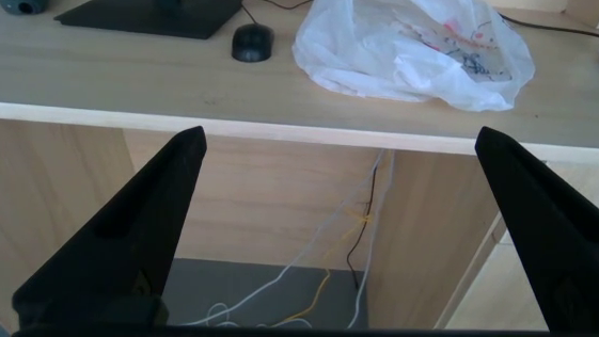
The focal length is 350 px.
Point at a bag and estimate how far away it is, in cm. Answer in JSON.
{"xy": [402, 39], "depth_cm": 32.8}
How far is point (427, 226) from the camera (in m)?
0.664
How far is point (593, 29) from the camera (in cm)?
65.5
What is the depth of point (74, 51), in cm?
43.8
